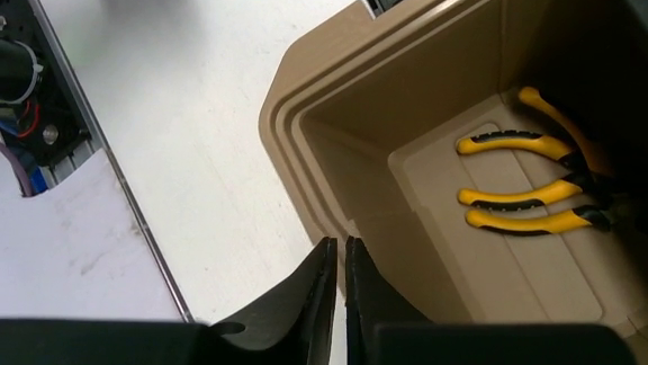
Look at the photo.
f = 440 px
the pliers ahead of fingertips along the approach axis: 12.1 cm
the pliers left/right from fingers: Right: 16.4 cm
